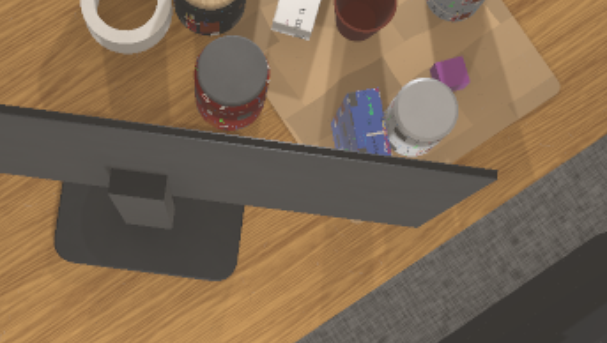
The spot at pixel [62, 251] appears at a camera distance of 5 ft.
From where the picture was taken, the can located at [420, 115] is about 4 ft away.
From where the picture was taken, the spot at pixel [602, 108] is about 5 ft away.
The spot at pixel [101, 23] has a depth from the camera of 5 ft.
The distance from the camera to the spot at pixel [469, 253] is 8 ft.
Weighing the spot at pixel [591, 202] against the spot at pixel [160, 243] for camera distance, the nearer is the spot at pixel [160, 243].
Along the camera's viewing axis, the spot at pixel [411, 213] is 4 ft out.
